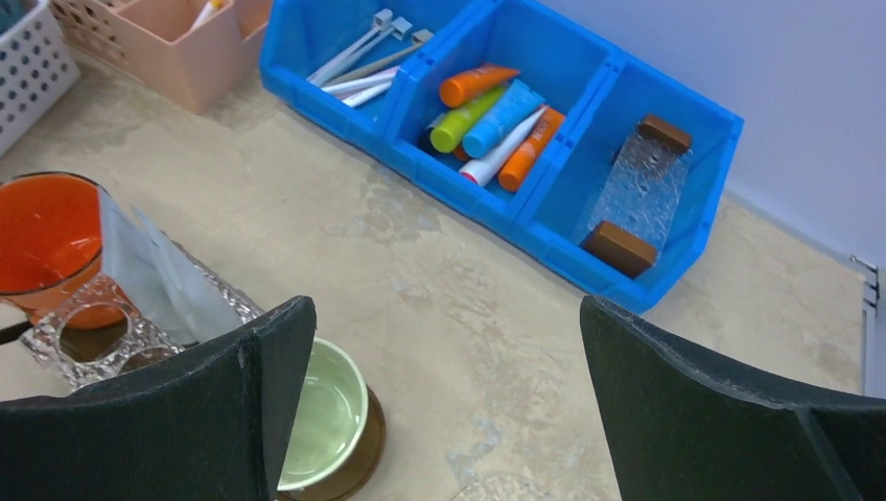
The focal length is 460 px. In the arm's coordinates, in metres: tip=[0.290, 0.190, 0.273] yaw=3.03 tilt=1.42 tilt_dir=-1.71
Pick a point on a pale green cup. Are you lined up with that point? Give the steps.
Pale green cup: at (333, 404)
Where the gripper would land if lowered vertically: (388, 430)
Gap right in the picture ≈ -0.044 m
Gap up in the picture ≈ 0.007 m
Picture right, in the arm's axes = (cos(yaw), sin(yaw)) = (cos(3.03), sin(3.03)) = (-0.994, 0.111)
Picture up, in the arm's axes = (-sin(yaw), cos(yaw)) = (-0.111, -0.994)
Move = gap right × picture right + gap up × picture up = -0.044 × (-0.994, 0.111) + 0.007 × (-0.111, -0.994) = (0.043, -0.012) m
New position = tip + move = (0.290, 0.190) + (0.043, -0.012) = (0.333, 0.178) m
Distance to move = √(0.043² + (-0.012)²) = 0.045 m
Lined up (within 0.02 m)? 0.045 ≥ 0.02, so no
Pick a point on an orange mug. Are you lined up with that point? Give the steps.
Orange mug: at (50, 219)
Where the gripper would land if lowered vertically: (388, 430)
Gap right in the picture ≈ -0.259 m
Gap up in the picture ≈ 0.122 m
Picture right, in the arm's axes = (cos(yaw), sin(yaw)) = (cos(3.03), sin(3.03)) = (-0.994, 0.111)
Picture up, in the arm's axes = (-sin(yaw), cos(yaw)) = (-0.111, -0.994)
Move = gap right × picture right + gap up × picture up = -0.259 × (-0.994, 0.111) + 0.122 × (-0.111, -0.994) = (0.244, -0.150) m
New position = tip + move = (0.290, 0.190) + (0.244, -0.150) = (0.534, 0.040) m
Distance to move = √(0.244² + (-0.150)²) = 0.286 m
Lined up (within 0.02 m)? 0.286 ≥ 0.02, so no
